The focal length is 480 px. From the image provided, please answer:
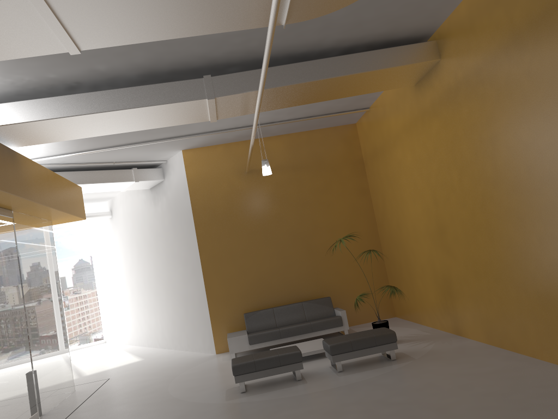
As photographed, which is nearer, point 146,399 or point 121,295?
point 146,399

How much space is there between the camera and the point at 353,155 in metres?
11.1

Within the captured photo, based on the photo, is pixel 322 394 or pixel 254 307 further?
pixel 254 307

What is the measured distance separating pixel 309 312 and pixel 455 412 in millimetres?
5616

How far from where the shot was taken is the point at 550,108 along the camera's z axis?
4.88m

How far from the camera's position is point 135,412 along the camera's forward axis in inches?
267

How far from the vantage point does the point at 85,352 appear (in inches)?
589

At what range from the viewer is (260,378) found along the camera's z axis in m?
7.40

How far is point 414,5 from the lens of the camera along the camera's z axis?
5966 mm

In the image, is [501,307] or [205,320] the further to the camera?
[205,320]

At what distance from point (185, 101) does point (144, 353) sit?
823cm

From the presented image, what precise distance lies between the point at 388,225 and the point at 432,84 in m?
3.70

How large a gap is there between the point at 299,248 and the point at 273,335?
7.07 feet

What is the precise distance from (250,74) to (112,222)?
393 inches

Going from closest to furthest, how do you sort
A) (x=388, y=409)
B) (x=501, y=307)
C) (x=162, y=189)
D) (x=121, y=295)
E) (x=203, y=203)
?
1. (x=388, y=409)
2. (x=501, y=307)
3. (x=203, y=203)
4. (x=162, y=189)
5. (x=121, y=295)

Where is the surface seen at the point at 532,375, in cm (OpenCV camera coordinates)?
(276, 181, 526)

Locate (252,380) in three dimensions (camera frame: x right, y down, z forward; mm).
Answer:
(-404, 2615, 7396)

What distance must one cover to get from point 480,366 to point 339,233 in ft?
17.3

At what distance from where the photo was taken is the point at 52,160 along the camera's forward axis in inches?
381

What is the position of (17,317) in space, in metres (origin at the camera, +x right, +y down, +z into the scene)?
(-3.96, 1.64, 7.33)

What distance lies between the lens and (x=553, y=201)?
16.6 ft

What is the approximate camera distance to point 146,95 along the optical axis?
6.38m

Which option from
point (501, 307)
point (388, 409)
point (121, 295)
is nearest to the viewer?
point (388, 409)
